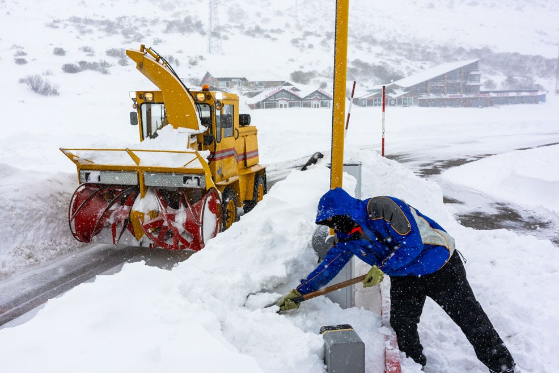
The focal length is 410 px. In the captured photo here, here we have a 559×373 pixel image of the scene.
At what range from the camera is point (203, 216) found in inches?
223

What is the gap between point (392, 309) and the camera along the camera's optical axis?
363 centimetres

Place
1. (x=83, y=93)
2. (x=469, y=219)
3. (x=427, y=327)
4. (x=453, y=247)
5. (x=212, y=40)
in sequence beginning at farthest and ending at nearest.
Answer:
(x=212, y=40), (x=83, y=93), (x=469, y=219), (x=427, y=327), (x=453, y=247)

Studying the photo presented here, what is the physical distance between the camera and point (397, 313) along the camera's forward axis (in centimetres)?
356

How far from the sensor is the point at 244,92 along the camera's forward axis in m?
47.8

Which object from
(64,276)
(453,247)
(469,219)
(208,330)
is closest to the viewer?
(208,330)

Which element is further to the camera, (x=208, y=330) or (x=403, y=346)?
(x=403, y=346)

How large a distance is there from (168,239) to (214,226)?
680 mm

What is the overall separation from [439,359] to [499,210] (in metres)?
6.04

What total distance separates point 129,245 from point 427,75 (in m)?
53.9

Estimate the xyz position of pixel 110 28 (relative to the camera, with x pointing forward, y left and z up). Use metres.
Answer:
(51.22, 21.59, 20.20)

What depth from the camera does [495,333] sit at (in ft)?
10.6

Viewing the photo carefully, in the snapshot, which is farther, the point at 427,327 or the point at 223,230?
the point at 223,230

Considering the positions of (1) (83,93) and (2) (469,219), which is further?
(1) (83,93)

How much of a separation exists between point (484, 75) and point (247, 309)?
82272mm

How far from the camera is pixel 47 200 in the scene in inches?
267

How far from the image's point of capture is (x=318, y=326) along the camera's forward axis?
3484 millimetres

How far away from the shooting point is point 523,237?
5773mm

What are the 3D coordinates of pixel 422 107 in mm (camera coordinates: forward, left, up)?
(48608, -16538, 9252)

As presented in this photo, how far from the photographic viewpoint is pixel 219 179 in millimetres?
6771

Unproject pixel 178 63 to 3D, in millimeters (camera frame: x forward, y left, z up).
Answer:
(45623, 11475, 13880)

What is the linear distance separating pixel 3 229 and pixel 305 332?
17.0 feet

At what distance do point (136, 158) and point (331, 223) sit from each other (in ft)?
11.1
